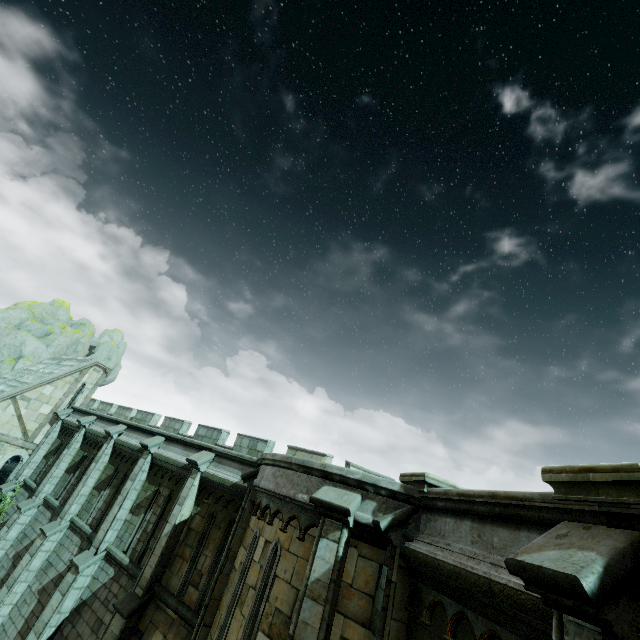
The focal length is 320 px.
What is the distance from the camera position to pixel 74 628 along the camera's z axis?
36.4ft

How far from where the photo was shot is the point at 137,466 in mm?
14141

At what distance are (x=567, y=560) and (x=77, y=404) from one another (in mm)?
27211

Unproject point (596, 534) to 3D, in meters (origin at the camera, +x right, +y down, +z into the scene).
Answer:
(2.41, 1.87, 2.79)

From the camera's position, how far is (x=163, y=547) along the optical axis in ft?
36.0

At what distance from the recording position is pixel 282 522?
695cm

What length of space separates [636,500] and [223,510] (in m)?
11.7

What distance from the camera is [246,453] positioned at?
1659cm

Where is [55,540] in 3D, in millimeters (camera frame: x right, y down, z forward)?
(-11772, 9814, 14242)

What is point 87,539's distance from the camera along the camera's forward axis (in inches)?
534

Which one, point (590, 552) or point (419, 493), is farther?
point (419, 493)

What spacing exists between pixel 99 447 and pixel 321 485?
16.2 metres

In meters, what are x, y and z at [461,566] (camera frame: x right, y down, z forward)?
(1.82, 3.17, 4.11)

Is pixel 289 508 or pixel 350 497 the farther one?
pixel 289 508

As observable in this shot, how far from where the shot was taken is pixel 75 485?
1639 centimetres

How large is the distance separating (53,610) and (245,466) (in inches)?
328

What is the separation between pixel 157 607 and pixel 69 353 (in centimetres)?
4030

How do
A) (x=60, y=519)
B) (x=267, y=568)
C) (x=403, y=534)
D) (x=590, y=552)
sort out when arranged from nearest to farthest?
(x=590, y=552) → (x=403, y=534) → (x=267, y=568) → (x=60, y=519)

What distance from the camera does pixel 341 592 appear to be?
5.62 metres

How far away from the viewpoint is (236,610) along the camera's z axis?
6.73 metres

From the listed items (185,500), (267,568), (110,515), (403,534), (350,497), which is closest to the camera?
(403,534)

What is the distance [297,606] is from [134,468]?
38.5 ft
